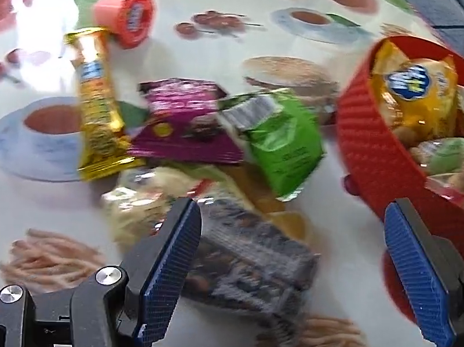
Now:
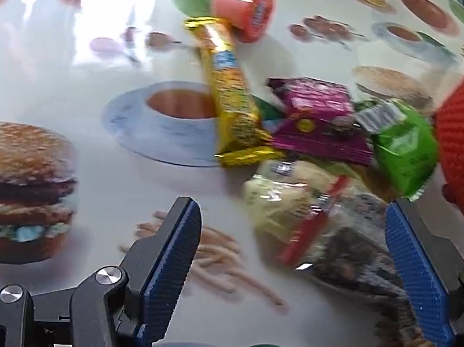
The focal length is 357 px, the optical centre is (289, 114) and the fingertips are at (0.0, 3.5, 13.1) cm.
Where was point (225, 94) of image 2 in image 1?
[87, 106]
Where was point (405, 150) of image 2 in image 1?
[279, 144]
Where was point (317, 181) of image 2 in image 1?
[174, 188]
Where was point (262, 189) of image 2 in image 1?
[118, 200]
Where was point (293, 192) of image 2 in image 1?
[146, 202]
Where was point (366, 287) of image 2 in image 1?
[221, 300]
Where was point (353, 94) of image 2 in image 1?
[235, 89]
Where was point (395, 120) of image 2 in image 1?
[271, 112]
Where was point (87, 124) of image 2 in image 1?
out of view
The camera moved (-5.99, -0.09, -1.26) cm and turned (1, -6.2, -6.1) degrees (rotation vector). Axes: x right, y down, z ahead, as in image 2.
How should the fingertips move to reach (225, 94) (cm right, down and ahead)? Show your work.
Match in image 1: (87, 106)
Lens distortion: too large to triangulate
Depth by eye ≈ 21.3 cm
Right of the camera = (x - centre x) × depth / focal length = (225 - 289) × 21.3 / 357 = -3.8 cm
Down from the camera = (y - centre y) × depth / focal length = (94 - 114) × 21.3 / 357 = -1.2 cm
Offset = (right, down, depth) - fingertips = (-3.8, -1.2, 21.3) - (0.0, 3.5, 13.1) = (-3.8, -4.7, 8.2) cm
If I closed now, would that point be between the fingertips? no
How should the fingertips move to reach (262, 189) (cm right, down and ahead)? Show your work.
Match in image 1: (118, 200)
Lens distortion: too large to triangulate
Depth by eye ≈ 18.5 cm
Right of the camera = (x - centre x) × depth / focal length = (262 - 289) × 18.5 / 357 = -1.4 cm
Down from the camera = (y - centre y) × depth / focal length = (189 - 114) × 18.5 / 357 = 3.9 cm
Offset = (right, down, depth) - fingertips = (-1.4, 3.9, 18.5) - (0.0, 3.5, 13.1) = (-1.4, 0.4, 5.4) cm
If I closed now, would that point be between the fingertips? no
